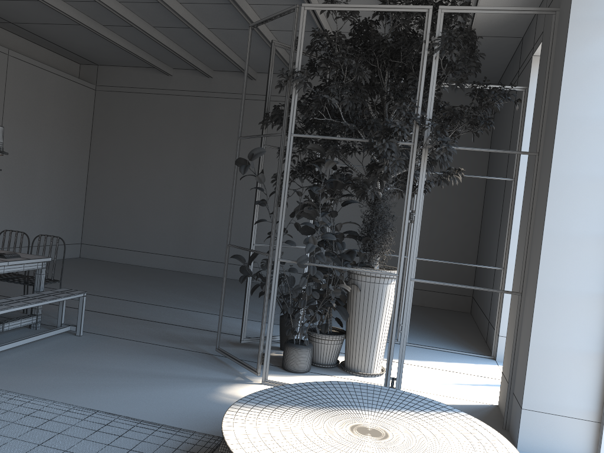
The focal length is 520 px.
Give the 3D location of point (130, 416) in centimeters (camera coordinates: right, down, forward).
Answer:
(-123, 136, 374)

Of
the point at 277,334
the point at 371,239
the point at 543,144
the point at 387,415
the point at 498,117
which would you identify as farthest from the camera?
the point at 498,117

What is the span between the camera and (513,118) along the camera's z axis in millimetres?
7328

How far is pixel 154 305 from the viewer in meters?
7.58

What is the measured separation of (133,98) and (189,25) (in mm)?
4092

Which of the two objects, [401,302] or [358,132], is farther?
[401,302]

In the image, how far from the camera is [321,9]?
4.58 meters

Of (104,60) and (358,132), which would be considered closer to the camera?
(358,132)

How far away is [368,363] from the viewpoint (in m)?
5.28

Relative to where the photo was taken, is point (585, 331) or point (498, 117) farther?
point (498, 117)

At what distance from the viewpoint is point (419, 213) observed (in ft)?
14.4

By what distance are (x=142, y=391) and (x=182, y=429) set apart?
0.76m

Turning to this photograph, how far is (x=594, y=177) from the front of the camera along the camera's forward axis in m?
3.75

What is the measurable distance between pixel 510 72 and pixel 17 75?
852 cm

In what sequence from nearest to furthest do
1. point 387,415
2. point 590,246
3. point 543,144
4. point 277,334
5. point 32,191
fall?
point 387,415, point 590,246, point 543,144, point 277,334, point 32,191

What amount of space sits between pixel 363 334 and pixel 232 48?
6.18 metres

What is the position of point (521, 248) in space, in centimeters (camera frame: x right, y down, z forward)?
(193, 19, 460)

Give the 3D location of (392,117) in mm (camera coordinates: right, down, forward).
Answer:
(941, -1137, 5436)

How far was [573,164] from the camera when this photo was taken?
378cm

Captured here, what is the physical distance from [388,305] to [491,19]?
4.12 m

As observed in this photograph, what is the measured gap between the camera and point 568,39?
3781 millimetres

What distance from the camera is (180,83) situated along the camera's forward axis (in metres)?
11.2

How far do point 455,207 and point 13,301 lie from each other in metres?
7.66
